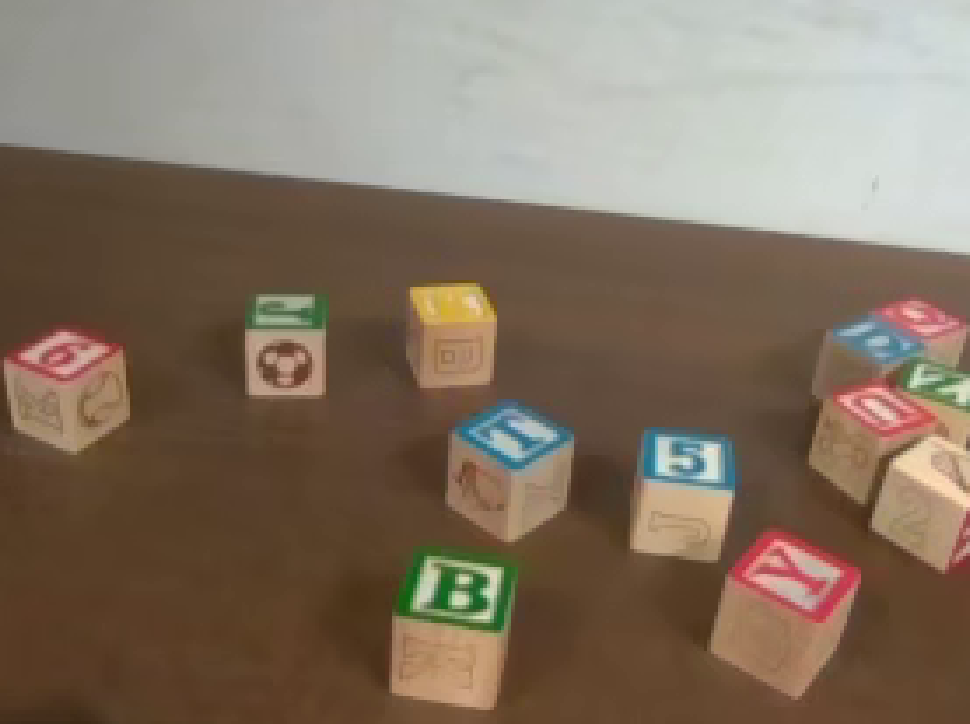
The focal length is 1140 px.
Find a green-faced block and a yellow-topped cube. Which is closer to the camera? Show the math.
Green-faced block: pixel (463, 582), depth ≈ 31.9 cm
Yellow-topped cube: pixel (453, 316), depth ≈ 44.9 cm
Depths: 31.9 < 44.9
Closer to the camera: green-faced block
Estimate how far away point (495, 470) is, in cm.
37.0
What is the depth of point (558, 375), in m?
0.47
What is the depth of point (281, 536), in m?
0.38
